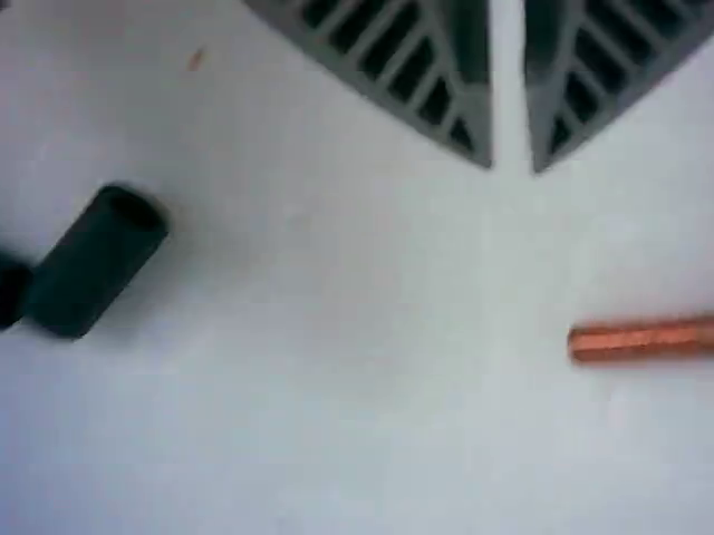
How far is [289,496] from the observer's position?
0.701 ft

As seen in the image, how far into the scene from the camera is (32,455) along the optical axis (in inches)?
7.87

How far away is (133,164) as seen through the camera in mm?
234

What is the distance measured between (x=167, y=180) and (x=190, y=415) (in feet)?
0.352

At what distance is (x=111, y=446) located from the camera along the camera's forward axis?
206mm

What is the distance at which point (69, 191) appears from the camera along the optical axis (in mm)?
225

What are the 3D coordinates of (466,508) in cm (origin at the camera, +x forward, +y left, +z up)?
(22.4, -4.9, -10.7)

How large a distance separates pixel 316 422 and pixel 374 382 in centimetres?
3.2

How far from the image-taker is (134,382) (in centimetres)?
21.3

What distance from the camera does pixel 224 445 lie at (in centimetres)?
21.4

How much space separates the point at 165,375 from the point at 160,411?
0.050ft

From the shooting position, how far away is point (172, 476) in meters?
0.208

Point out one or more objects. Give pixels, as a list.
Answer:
- copper stem [642,338]
- black sleeve [95,262]

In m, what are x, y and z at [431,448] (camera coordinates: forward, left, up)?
(0.229, -0.034, -0.082)
